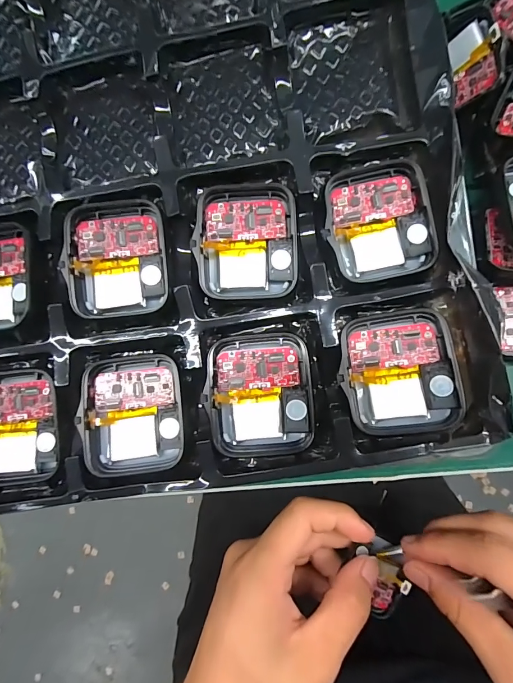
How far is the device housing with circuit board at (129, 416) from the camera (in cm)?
13.3
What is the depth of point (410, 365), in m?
0.124
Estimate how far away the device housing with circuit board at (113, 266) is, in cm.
13.2
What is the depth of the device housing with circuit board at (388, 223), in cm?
13.3
